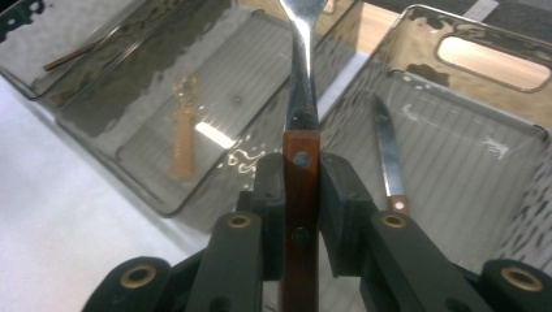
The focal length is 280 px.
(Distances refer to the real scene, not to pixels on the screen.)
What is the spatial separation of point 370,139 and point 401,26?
103mm

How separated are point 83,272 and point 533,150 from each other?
0.415 m

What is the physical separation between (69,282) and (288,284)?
0.873 ft

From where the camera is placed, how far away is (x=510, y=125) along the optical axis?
0.257 metres

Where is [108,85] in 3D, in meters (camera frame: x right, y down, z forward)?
(-0.155, -0.066, 0.261)

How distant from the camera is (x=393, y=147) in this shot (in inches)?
10.34

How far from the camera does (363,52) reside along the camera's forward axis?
1.045 feet

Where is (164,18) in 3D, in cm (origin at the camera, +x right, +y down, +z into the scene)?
(-10.9, -13.5, 27.6)

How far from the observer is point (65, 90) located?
0.874 ft

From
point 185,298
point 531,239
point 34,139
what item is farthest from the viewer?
point 34,139

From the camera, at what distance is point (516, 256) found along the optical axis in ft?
0.620

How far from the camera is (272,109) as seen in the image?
22.5cm

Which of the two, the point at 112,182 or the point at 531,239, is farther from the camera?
the point at 112,182

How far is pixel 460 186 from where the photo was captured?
241mm

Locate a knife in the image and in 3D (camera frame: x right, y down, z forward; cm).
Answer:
[388, 150], at (10.5, -0.5, 26.2)

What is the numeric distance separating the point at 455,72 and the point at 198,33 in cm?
26.7

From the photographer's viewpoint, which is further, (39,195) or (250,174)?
(39,195)

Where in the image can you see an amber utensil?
(184, 147)

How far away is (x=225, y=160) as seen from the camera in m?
0.203

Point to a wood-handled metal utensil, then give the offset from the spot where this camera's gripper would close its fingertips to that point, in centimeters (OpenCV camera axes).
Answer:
(300, 98), offset (-0.1, -2.4, -2.7)
